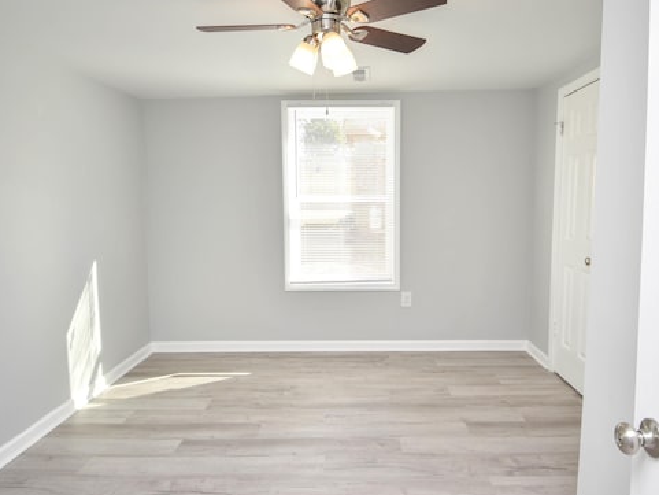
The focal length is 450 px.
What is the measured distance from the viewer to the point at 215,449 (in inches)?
99.1

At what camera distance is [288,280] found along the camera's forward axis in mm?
3918

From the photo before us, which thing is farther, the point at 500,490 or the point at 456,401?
the point at 456,401

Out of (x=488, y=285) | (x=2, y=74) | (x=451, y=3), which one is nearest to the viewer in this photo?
(x=451, y=3)

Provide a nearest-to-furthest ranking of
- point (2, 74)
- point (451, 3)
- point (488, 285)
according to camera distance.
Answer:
1. point (451, 3)
2. point (2, 74)
3. point (488, 285)

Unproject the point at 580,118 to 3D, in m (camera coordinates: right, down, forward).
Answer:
(1.66, -0.85, 2.85)

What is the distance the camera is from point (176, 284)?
4051 millimetres

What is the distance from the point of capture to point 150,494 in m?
2.16

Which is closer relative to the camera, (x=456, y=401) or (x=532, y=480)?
(x=532, y=480)

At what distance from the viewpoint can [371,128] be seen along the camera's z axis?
375 cm

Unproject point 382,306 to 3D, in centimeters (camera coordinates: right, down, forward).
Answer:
(47, 51, 392)

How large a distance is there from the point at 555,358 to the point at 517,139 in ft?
5.86

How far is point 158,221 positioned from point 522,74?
314 centimetres

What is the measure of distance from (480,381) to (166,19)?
2959 millimetres

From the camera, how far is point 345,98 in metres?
3.75

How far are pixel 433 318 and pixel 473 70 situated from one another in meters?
2.03

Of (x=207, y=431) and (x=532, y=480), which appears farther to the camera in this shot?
(x=207, y=431)

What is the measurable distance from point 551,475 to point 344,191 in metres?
2.50

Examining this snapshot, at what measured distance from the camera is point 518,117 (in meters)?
3.63

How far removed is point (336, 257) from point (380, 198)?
0.63 metres

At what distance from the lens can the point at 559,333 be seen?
3.24 meters

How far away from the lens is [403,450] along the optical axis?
2393 mm

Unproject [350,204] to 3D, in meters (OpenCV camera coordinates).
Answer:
(0.18, -0.36, 3.84)
